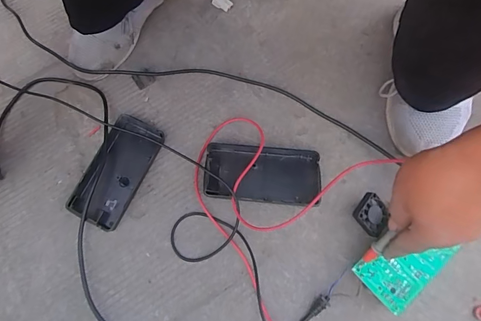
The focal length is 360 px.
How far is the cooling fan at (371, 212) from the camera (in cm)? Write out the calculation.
Endpoints: (360, 201), (386, 230)
Physical span ≈ 4.8 cm
Span in the image = √((386 − 360)² + (230 − 201)²) = 39 px
Depth = focal length × physical span / span in the image = 360 × 4.8 / 39 = 44.3 cm
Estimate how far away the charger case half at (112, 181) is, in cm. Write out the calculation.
Endpoints: (144, 121), (88, 222)
Physical span ≈ 15.4 cm
Span in the image = √((144 − 88)² + (222 − 121)²) = 115 px
Depth = focal length × physical span / span in the image = 360 × 15.4 / 115 = 48.2 cm
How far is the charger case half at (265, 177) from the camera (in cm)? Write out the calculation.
Endpoints: (203, 174), (321, 185)
Physical span ≈ 15.5 cm
Span in the image = √((321 − 203)² + (185 − 174)²) = 119 px
Depth = focal length × physical span / span in the image = 360 × 15.5 / 119 = 46.9 cm
